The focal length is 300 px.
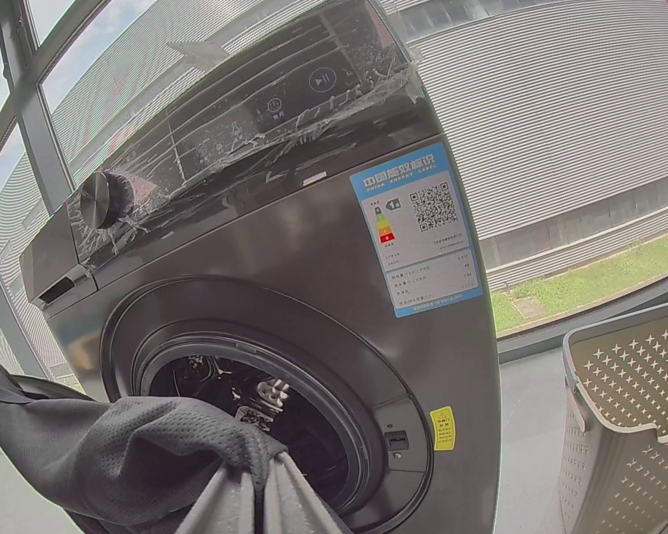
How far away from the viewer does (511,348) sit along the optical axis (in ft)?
3.131

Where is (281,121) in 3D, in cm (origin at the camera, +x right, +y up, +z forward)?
(-3.2, 10.1, 19.2)

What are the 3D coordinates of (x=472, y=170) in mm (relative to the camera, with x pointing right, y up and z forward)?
(419, 285, 866)

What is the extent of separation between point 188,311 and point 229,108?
0.194m

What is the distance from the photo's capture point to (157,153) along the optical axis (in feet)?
0.714

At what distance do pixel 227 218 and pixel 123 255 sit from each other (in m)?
0.134

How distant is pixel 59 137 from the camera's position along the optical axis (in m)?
1.041

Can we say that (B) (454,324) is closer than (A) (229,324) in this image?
Yes

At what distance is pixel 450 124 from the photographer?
837 mm

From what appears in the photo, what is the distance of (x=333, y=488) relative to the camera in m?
0.346

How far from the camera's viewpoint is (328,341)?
251 millimetres

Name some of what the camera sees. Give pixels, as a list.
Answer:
- ribbed grey building [570, 71]

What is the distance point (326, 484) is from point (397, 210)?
389 millimetres

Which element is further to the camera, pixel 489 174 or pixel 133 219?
pixel 489 174

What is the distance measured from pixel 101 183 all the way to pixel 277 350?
0.776 feet

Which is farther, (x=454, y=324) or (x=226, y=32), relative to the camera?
(x=226, y=32)

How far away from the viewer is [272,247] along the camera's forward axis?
229 mm

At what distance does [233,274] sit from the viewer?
9.55 inches
